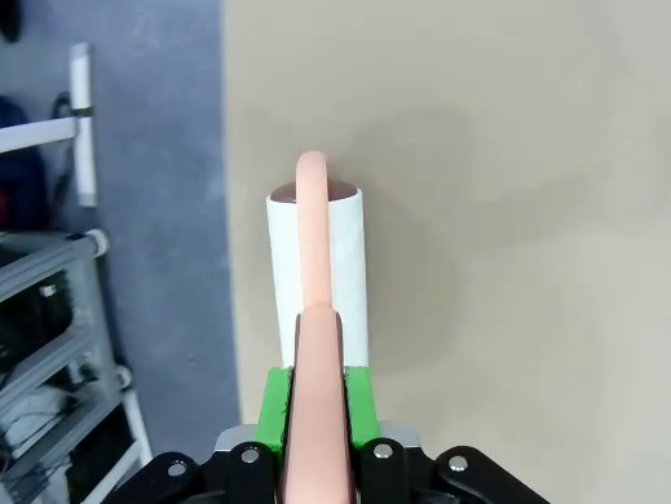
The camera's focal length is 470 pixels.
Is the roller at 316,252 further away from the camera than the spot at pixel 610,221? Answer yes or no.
No.

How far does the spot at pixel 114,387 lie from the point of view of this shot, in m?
Roughly 1.376 metres.

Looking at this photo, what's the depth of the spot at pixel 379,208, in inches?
I'd say 9.1 inches.

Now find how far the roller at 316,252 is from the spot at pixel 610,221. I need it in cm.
The distance is about 15.0 centimetres.

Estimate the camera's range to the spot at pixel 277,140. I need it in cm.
It's roughly 23.3 centimetres from the lens.

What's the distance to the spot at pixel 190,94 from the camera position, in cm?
Approximately 113.6 centimetres.

